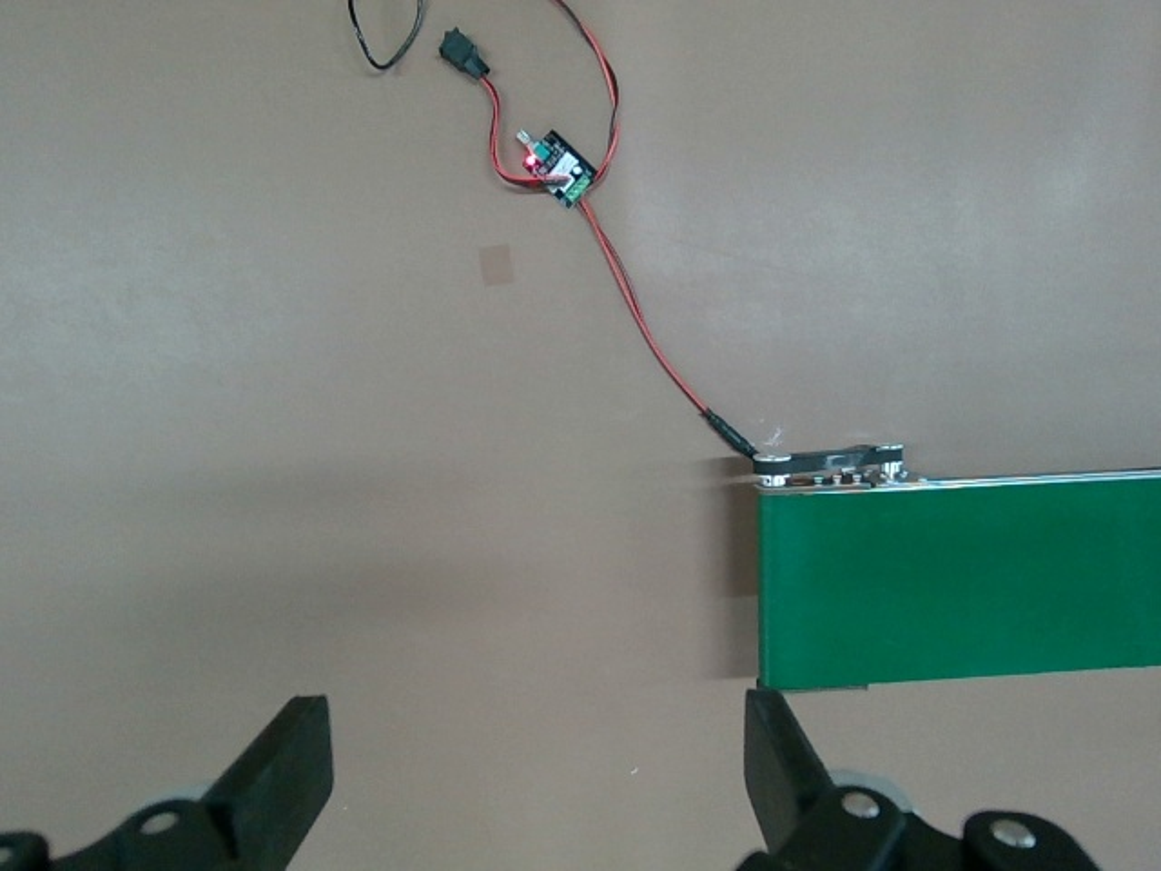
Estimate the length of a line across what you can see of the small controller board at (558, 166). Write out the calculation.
True size ≈ 6.5 cm
Edges: (524, 131), (584, 192)
Apparent size = √((584 - 524)² + (192 - 131)²) = 86 px
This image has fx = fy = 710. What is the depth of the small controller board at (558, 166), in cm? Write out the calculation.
Distance = focal length × true size / apparent size = 710 × 6.5 / 86 = 53.7 cm
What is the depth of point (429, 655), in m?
0.582
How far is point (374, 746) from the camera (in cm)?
59.1
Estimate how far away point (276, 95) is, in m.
0.524
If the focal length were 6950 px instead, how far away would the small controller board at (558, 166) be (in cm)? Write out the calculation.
Distance = focal length × true size / apparent size = 6950 × 6.5 / 86 = 525.3 cm
